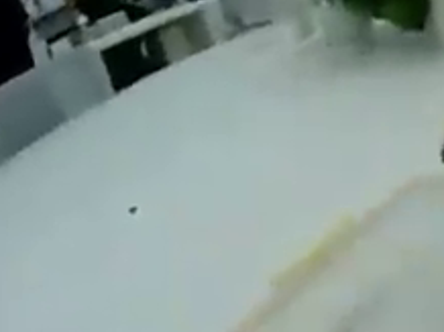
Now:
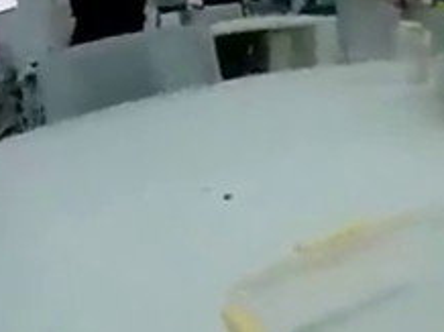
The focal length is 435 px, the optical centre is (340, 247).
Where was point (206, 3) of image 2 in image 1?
[93, 18]
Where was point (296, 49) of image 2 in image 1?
[189, 37]
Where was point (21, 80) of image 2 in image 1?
out of view
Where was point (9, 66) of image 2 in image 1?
out of view
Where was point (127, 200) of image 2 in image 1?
[51, 240]
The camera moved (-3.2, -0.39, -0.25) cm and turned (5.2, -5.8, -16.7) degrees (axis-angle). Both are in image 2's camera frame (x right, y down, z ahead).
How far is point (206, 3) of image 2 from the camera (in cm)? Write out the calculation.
Same point in image 1: (93, 18)
Lens distortion: too large to triangulate
Estimated depth ≈ 348.7 cm
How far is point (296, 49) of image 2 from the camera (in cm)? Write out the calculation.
Same point in image 1: (189, 37)
Lens distortion: too large to triangulate
Estimated depth ≈ 287.9 cm
